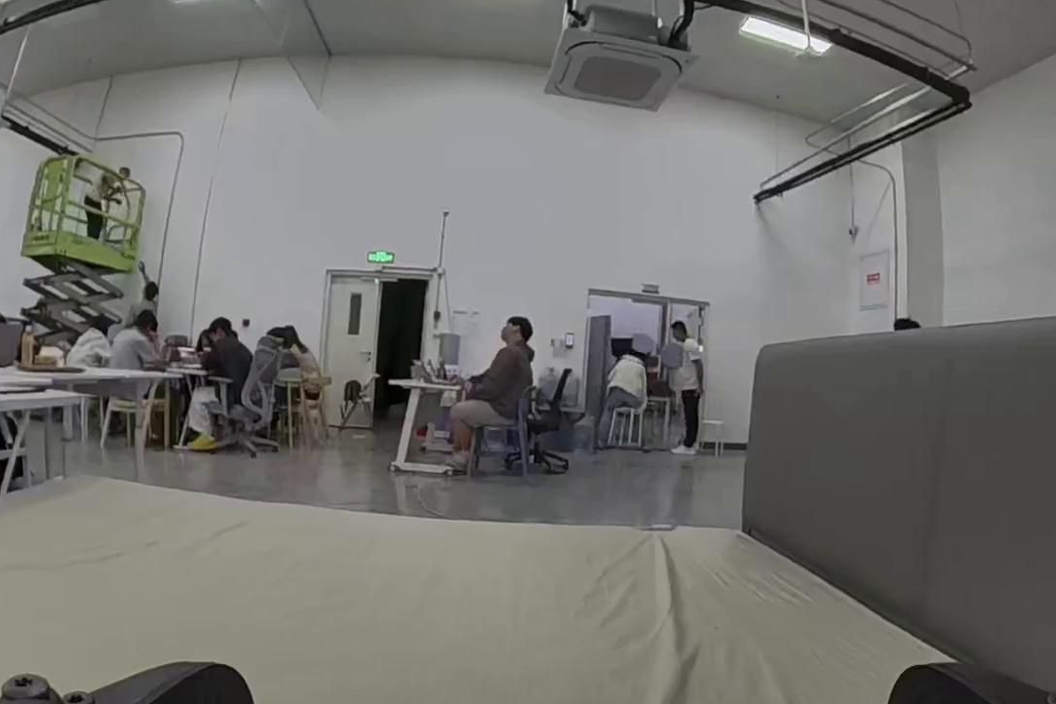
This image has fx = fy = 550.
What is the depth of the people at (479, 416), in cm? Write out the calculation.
Real span ≈ 119.9 cm
Opposite edges: (450, 463), (528, 343)
Apparent span = √((528 − 450)² + (463 − 343)²) = 143 px
Distance from the camera = focal length × real span ÷ apparent span = 550 × 119.9 ÷ 143 = 461.2 cm
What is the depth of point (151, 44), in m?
5.376
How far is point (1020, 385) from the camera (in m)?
0.580
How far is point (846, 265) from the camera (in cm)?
773.5
